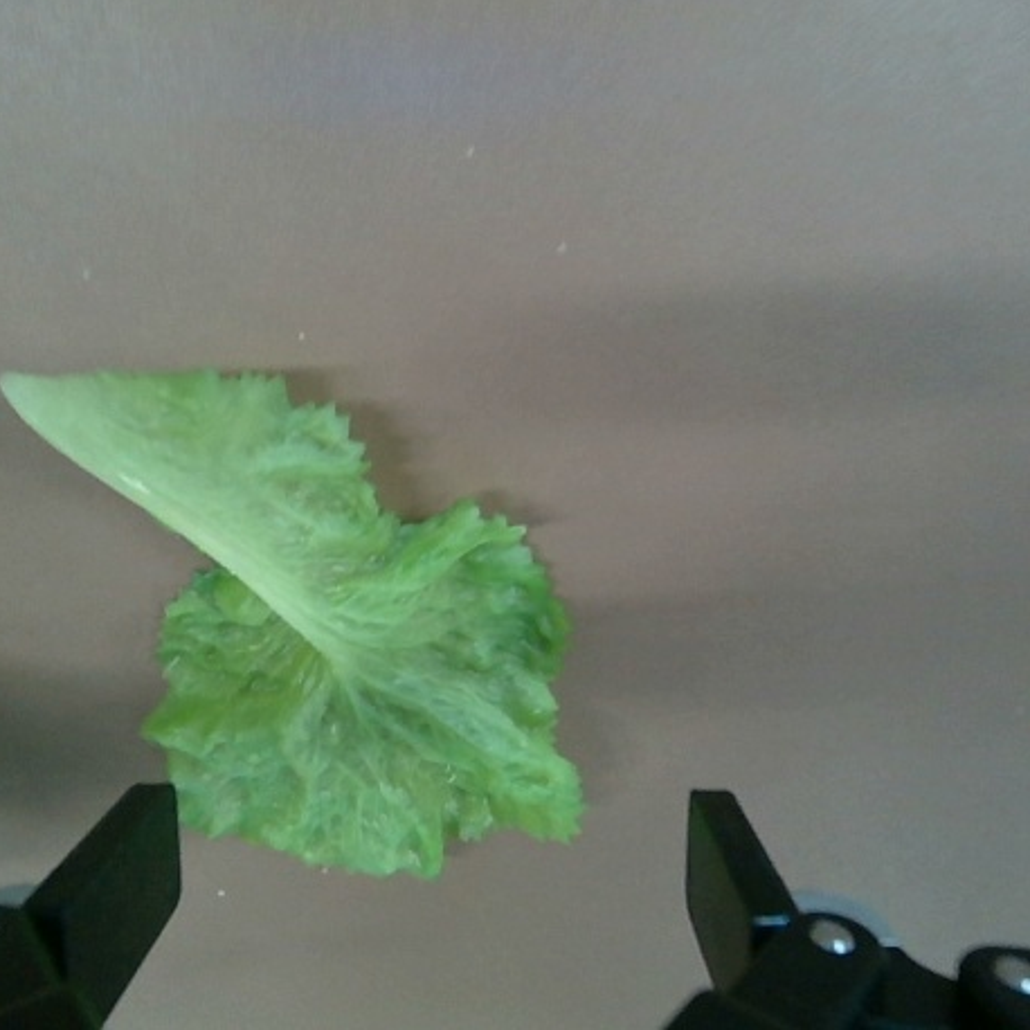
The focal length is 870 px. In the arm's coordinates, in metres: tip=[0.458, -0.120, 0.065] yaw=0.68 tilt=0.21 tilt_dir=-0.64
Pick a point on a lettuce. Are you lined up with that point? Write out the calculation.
Lettuce: at (354, 716)
Going straight down, the gripper lands at: (440, 657)
Error right in the picture ≈ -0.023 m
Error up in the picture ≈ -0.014 m
Picture right, in the arm's axes = (cos(yaw), sin(yaw)) = (cos(0.68), sin(0.68)) = (0.778, 0.629)
Picture up, in the arm's axes = (-sin(yaw), cos(yaw)) = (-0.629, 0.778)
Move = error right × picture right + error up × picture up = -0.023 × (0.778, 0.629) + (-0.014) × (-0.629, 0.778) = (-0.009, -0.025) m
New position = tip + move = (0.458, -0.120) + (-0.009, -0.025) = (0.449, -0.145) m
Length of the move = √((-0.009)² + (-0.025)²) = 0.027 m
Lined up (within 0.02 m)? 0.027 ≥ 0.02, so no
